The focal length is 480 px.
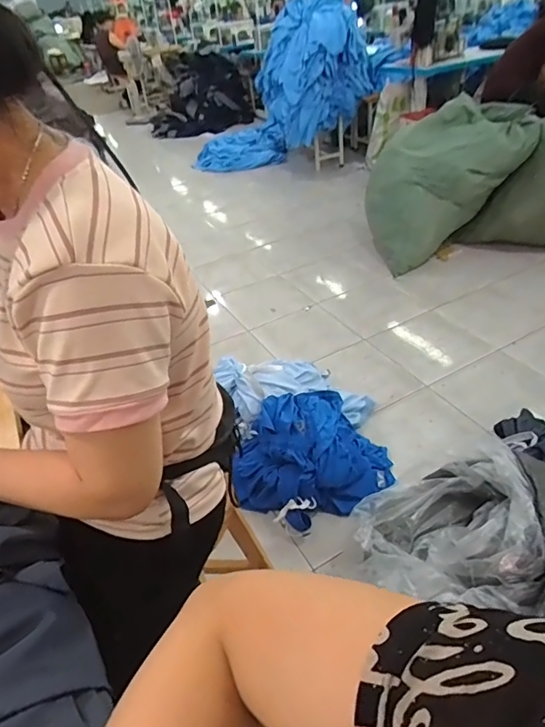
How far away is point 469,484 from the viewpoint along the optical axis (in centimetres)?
136.8

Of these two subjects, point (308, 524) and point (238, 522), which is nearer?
point (238, 522)

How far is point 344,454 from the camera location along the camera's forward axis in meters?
1.503

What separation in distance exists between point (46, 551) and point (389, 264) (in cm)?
242.2

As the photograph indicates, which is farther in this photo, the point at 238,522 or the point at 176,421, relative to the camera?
the point at 238,522

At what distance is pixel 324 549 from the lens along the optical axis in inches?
55.05

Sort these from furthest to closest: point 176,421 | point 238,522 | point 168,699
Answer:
point 238,522, point 176,421, point 168,699

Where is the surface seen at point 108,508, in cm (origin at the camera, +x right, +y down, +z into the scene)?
(-16.3, 14.4, 48.1)

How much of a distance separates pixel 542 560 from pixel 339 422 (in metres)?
0.726

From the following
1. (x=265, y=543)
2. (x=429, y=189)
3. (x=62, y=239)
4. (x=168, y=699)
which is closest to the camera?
(x=168, y=699)

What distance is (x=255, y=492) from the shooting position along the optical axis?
1.517m

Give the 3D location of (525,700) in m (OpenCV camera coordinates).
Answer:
(0.077, 0.103, 0.147)

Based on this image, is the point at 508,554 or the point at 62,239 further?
the point at 508,554

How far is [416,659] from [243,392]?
1.546 m

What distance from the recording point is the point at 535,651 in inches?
6.27

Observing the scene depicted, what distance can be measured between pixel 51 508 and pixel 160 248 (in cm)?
27.6

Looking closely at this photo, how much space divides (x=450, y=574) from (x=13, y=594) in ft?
2.987

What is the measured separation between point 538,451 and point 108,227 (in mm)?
1363

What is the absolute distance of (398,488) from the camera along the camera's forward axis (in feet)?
4.739

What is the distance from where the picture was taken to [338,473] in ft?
4.851

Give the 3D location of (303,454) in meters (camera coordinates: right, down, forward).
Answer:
(0.094, 0.278, 1.473)

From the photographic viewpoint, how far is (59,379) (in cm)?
42.1

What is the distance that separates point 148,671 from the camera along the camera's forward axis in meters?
0.249
